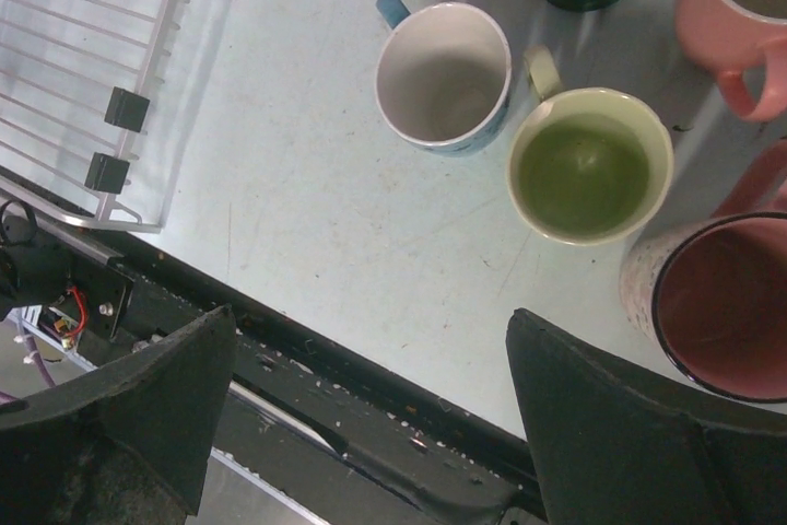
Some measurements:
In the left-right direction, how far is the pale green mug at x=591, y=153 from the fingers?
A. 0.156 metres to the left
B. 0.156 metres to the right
B.
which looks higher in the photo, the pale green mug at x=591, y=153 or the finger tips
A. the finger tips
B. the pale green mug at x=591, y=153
B.
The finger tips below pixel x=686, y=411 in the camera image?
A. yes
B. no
B.
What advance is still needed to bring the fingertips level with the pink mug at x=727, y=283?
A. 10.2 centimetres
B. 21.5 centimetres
A.
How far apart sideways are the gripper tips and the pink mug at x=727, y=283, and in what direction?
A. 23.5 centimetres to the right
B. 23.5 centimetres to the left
A.
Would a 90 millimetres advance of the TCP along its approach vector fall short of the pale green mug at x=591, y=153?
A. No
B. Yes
B.
